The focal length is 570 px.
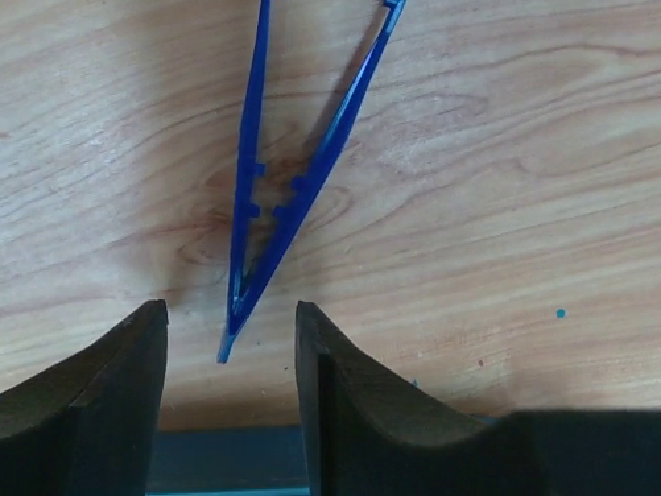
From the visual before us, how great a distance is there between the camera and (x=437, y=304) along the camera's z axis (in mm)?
162

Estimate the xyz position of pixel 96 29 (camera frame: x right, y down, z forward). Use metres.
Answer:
(-0.050, -0.047, 0.116)

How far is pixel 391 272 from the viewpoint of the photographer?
155mm

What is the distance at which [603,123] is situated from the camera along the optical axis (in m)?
0.142

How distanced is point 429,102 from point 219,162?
5.1 centimetres

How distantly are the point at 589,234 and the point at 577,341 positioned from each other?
0.114 ft

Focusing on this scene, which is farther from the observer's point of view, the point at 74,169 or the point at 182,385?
the point at 182,385

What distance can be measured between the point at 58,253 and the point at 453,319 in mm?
109

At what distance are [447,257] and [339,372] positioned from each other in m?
0.068

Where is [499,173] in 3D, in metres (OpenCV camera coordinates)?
(0.041, -0.018, 0.145)

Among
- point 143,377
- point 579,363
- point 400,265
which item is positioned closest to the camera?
point 143,377

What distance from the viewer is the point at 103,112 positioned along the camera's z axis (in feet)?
0.410

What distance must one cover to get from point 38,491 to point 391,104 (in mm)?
106

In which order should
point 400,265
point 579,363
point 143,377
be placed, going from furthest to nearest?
1. point 579,363
2. point 400,265
3. point 143,377

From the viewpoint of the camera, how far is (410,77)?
13.1 centimetres

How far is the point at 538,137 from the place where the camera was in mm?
142

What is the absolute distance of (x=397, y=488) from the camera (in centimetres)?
5.1

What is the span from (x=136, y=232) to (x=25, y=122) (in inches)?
1.47

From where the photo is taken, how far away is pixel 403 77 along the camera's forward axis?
5.13 inches

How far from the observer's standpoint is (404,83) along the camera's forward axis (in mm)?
131

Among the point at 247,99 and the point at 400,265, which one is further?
the point at 400,265

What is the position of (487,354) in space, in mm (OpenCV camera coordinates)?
(45, 31, 172)

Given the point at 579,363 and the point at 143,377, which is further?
the point at 579,363
